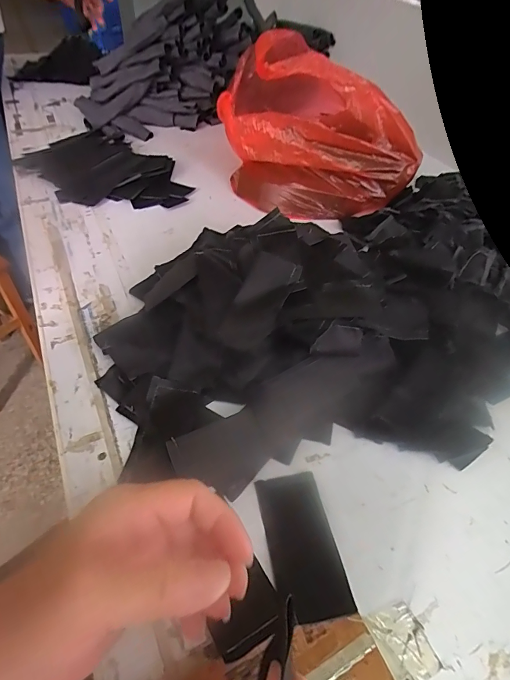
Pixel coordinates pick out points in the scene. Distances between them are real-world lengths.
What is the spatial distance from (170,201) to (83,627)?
659 mm

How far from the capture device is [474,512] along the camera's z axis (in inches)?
14.20

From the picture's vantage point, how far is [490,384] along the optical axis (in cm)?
44.5

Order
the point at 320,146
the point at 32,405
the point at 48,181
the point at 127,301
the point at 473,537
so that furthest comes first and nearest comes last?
the point at 32,405, the point at 48,181, the point at 320,146, the point at 127,301, the point at 473,537

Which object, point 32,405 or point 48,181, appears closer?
point 48,181

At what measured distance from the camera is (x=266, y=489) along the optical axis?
0.36 meters

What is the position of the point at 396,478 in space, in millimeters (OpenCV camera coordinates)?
(135, 132, 377)

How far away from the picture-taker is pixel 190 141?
0.91 meters

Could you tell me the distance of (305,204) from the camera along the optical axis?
26.93 inches

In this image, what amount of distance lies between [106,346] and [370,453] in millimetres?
304

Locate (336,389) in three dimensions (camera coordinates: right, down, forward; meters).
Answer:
(0.087, 0.053, 0.423)

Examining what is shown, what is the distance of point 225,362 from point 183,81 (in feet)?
2.73

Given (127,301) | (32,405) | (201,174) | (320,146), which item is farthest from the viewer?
(32,405)

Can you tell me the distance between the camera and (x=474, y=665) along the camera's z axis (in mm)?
285

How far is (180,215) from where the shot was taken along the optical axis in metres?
0.67

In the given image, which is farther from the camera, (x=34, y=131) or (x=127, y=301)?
(x=34, y=131)

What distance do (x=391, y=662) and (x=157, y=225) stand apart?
24.17 inches

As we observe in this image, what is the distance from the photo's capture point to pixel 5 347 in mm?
1418

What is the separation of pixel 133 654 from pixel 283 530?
13.8cm

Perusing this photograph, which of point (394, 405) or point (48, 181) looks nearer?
point (394, 405)

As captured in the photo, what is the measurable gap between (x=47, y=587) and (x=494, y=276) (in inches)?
23.89

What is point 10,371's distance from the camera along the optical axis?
1.39 m

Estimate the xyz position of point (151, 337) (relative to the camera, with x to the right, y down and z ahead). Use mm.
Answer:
(-116, -3, 443)
